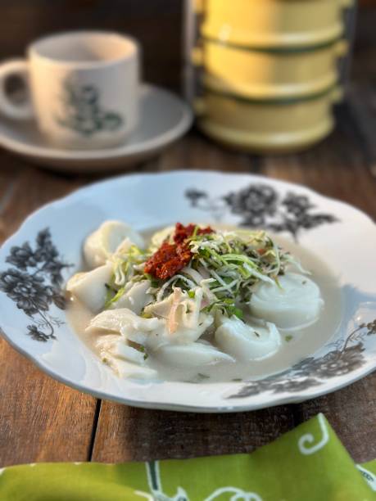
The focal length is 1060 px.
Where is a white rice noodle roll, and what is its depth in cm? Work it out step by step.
Pixel: (191, 354)
Endpoints: (155, 354), (233, 359)
Size in pixels = sqrt((233 - 155)**2 + (359 - 354)**2) = 78 px
True size ~ 4.6 cm
Depth = focal length * true size / size in pixels = 1060 * 4.6 / 78 = 62.5 cm
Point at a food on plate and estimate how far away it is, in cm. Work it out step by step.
Pixel: (189, 297)
Endpoints: (71, 297), (322, 300)
Size in pixels = sqrt((322 - 71)**2 + (300 - 297)**2) = 251 px
True size ~ 15.5 cm
Depth = focal length * true size / size in pixels = 1060 * 15.5 / 251 = 65.5 cm
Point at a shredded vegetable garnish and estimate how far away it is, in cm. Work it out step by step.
Pixel: (204, 267)
Endpoints: (114, 272), (294, 260)
Size in pixels = sqrt((294 - 114)**2 + (272 - 260)**2) = 180 px
True size ~ 11.3 cm
Depth = focal length * true size / size in pixels = 1060 * 11.3 / 180 = 66.5 cm
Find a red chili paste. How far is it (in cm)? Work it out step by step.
Pixel: (174, 252)
Endpoints: (152, 275), (207, 226)
Size in pixels = sqrt((207 - 152)**2 + (275 - 226)**2) = 74 px
True size ~ 4.6 cm
Depth = focal length * true size / size in pixels = 1060 * 4.6 / 74 = 65.9 cm
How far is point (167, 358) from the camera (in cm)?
61.6
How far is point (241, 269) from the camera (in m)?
0.659
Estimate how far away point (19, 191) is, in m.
0.876
